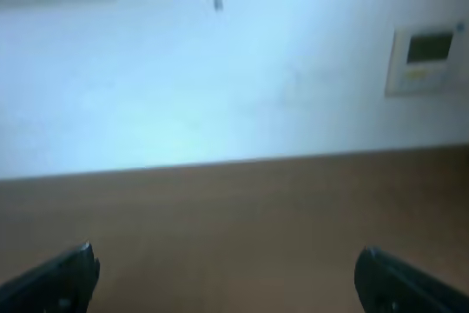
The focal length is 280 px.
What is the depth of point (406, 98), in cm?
61.0
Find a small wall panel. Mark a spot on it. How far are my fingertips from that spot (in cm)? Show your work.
Where the fingertips would meet: at (225, 259), depth ≈ 9.5 cm
Small wall panel: at (424, 54), depth ≈ 56.7 cm
Forward = object depth - fingertip depth = 56.7 - 9.5 = 47.2 cm
Right of the fingertips ≈ 40.3 cm
Down from the fingertips ≈ -24.0 cm
Total distance = √(forward² + right² + down²) = √(47.2² + 40.3² + (-24.0)²) = 66.5 cm
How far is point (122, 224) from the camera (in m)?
0.493
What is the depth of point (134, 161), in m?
0.682
